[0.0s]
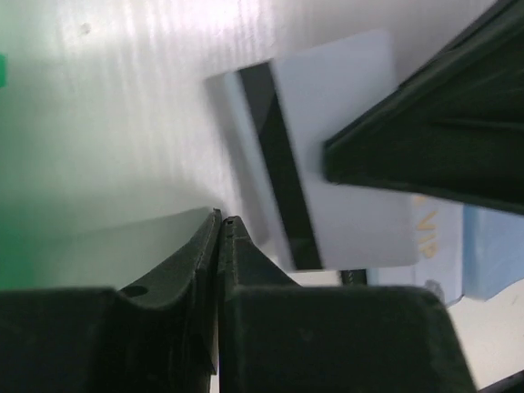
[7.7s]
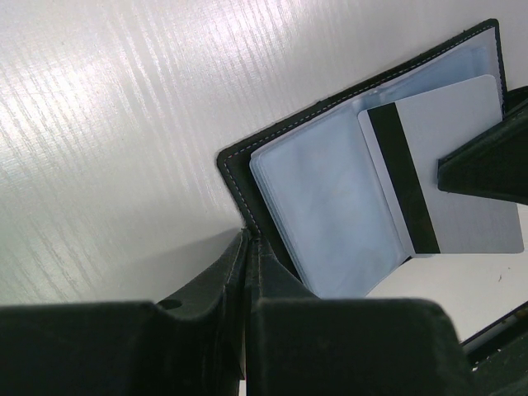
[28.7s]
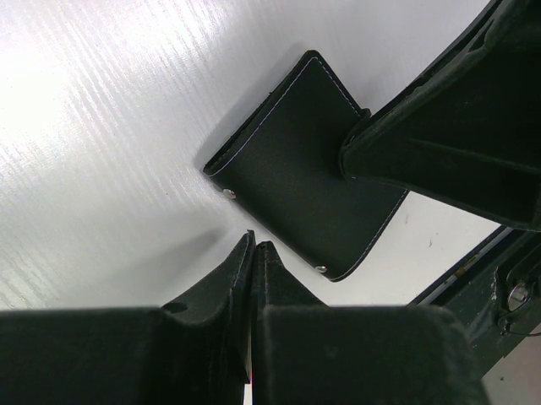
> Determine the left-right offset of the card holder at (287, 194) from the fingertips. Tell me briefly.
I'd say 1.4 centimeters to the right.
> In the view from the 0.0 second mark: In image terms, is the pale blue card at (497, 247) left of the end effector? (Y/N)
N
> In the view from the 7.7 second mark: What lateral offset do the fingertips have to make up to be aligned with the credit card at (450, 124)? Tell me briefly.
8.4 centimeters to the right to line up with the credit card at (450, 124).
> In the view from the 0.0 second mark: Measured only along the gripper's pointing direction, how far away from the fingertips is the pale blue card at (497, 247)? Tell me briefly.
The pale blue card at (497, 247) is 1.3 centimeters ahead.
